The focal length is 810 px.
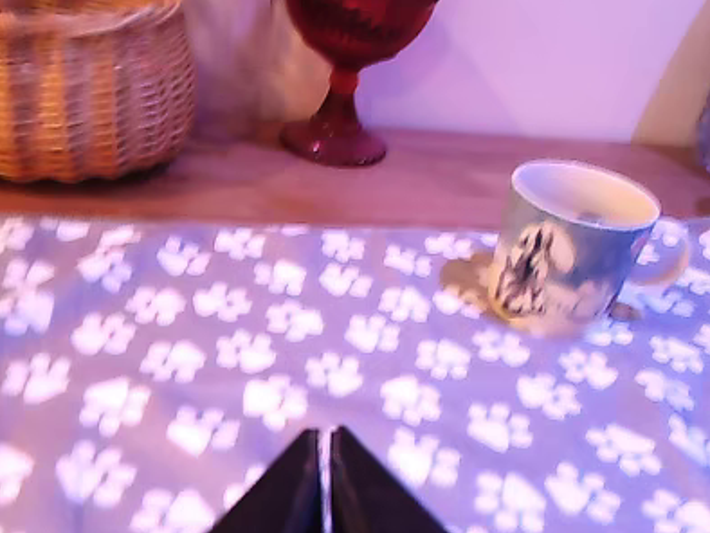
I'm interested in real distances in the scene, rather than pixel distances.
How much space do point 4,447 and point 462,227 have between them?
36.0cm

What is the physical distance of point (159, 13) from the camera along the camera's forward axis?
1.701 ft

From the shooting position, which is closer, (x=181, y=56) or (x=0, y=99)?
(x=0, y=99)

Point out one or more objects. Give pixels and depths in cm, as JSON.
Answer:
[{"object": "coffee cup", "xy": [573, 242], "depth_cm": 45.2}]

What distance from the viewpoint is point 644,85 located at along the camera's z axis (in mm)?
791

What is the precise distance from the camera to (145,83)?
526 mm

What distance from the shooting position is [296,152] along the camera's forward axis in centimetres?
66.2

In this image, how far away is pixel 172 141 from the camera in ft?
1.866

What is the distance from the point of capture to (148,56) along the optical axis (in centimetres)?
52.2

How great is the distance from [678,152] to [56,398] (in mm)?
656

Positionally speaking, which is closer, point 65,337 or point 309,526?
point 309,526

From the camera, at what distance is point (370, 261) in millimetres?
523

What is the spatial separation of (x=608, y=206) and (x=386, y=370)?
0.182m

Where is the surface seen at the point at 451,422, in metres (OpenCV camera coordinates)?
(0.047, 0.077, 0.404)

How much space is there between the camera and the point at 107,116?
0.518 metres

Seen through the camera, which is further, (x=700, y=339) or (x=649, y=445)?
(x=700, y=339)

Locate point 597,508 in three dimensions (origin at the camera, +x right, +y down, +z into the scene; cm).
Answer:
(10.7, 10.7, 37.0)

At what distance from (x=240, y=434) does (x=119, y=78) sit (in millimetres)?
264
